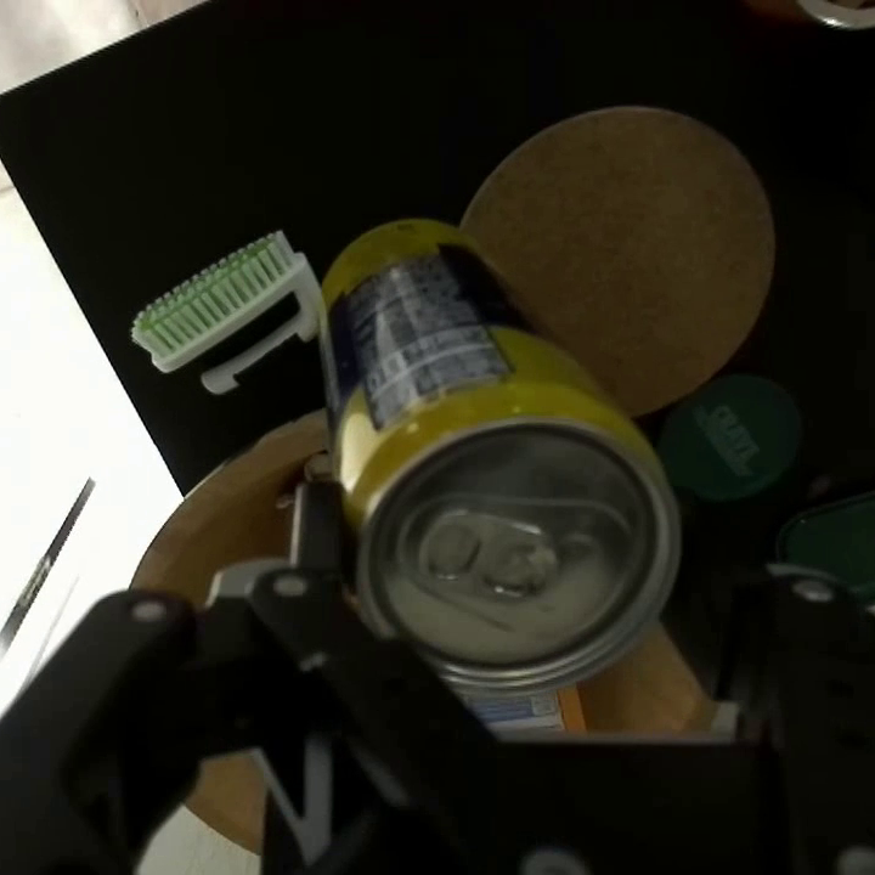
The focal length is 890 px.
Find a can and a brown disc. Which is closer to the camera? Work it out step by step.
Can: at (508, 494), depth ≈ 14.7 cm
Brown disc: at (616, 220), depth ≈ 48.7 cm
Comparison: 14.7 < 48.7
Closer: can
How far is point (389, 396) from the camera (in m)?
0.163
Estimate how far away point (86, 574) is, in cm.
115.9
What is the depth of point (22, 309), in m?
1.281
